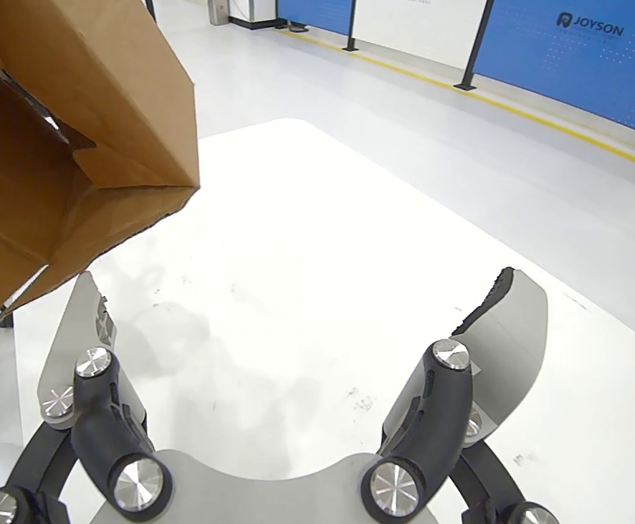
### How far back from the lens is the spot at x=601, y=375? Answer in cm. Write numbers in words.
thirty-six centimetres

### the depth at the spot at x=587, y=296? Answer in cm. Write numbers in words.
one hundred thirty-two centimetres

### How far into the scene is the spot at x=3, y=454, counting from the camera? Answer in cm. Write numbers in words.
fifty-four centimetres

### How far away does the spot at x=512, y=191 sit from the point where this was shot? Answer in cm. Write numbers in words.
one hundred seventy-nine centimetres

